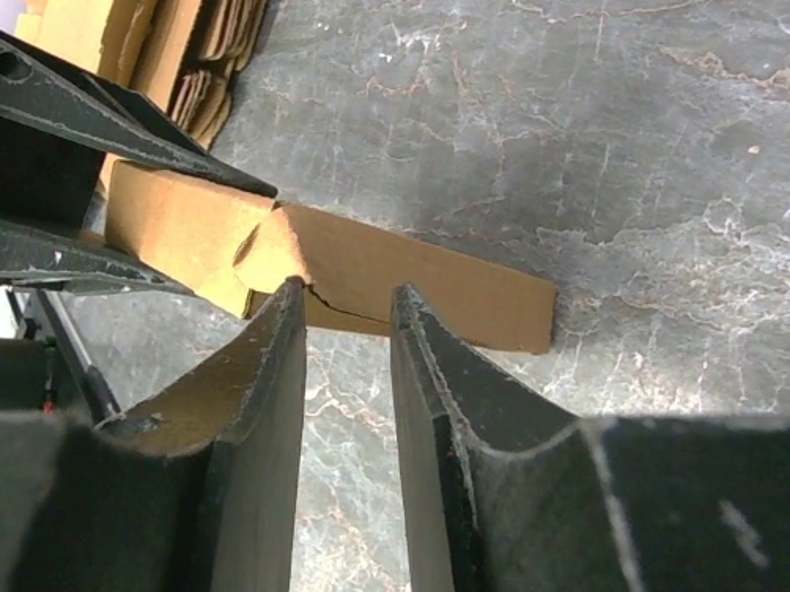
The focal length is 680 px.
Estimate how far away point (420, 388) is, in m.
0.09
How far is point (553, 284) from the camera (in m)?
0.25
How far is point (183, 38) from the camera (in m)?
0.42
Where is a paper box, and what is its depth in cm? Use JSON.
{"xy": [222, 236], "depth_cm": 16.6}
